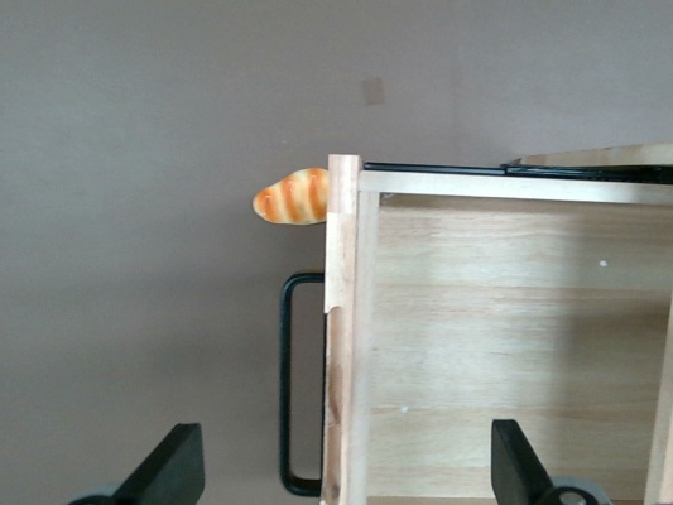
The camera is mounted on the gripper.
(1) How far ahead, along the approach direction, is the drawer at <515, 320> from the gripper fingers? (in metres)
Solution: 0.229 m
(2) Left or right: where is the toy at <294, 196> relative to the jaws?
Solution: Left
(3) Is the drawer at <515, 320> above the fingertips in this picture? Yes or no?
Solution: Yes
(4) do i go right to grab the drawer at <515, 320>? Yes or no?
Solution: Yes
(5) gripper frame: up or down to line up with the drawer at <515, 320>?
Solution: Down
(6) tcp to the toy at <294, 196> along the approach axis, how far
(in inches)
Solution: 15.7 in
